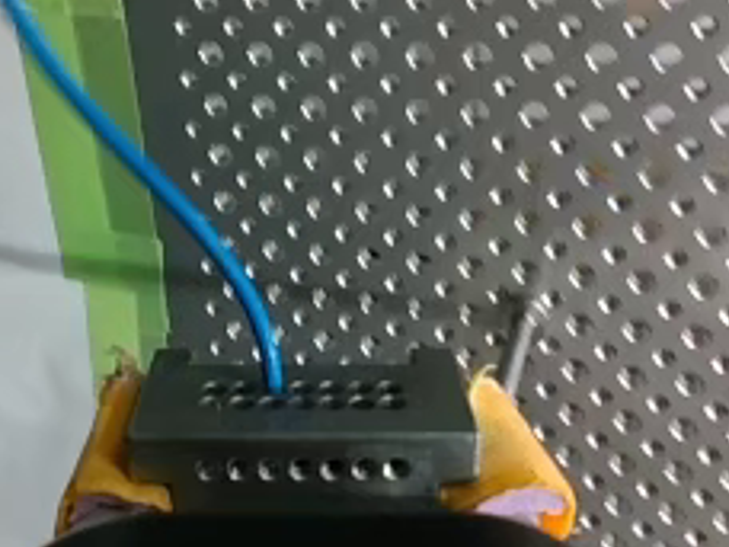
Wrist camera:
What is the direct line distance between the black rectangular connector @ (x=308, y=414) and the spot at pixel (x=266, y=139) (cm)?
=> 26.5
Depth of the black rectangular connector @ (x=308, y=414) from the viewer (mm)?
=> 113
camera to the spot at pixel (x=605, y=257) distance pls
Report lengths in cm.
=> 35.3
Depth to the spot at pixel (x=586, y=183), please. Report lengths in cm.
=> 34.3
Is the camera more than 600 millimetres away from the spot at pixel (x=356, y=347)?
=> no
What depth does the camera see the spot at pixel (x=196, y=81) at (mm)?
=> 366
